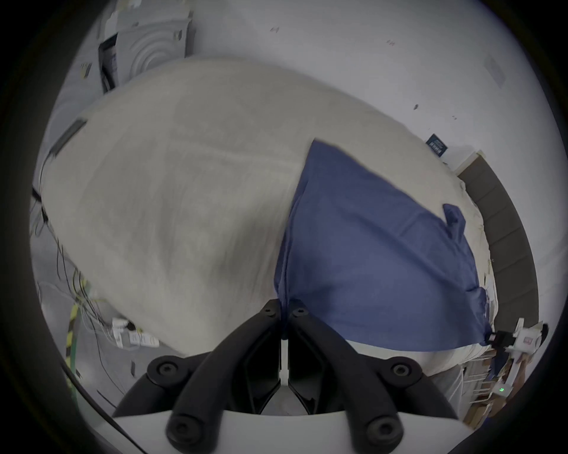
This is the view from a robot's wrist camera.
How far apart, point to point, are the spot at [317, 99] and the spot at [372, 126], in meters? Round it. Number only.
0.21
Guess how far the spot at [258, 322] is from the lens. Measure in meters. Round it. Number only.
0.08
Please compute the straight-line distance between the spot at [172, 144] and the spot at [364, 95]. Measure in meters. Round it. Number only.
1.09
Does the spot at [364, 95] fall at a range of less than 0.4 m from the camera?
no
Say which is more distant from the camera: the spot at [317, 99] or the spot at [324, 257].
spot at [317, 99]
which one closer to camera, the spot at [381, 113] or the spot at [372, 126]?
spot at [372, 126]
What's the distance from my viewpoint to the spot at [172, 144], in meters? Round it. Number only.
0.21
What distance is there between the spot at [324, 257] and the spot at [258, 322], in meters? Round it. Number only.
0.13
